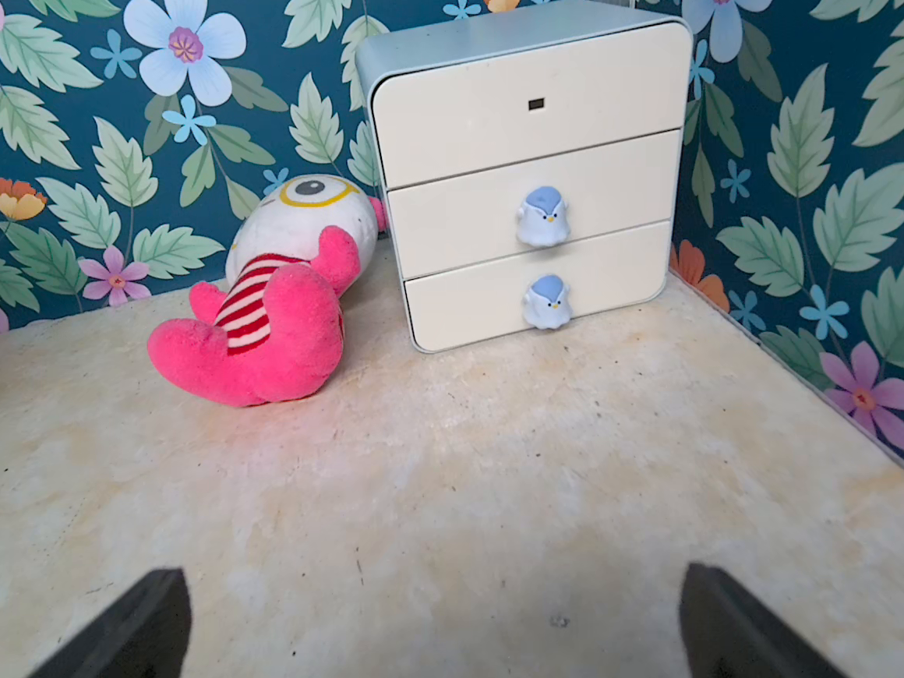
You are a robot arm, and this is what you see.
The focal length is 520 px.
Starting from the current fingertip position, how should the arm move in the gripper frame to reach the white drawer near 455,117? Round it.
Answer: right: 2 cm, then up: 4 cm, then forward: 23 cm
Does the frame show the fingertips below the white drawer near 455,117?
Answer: yes
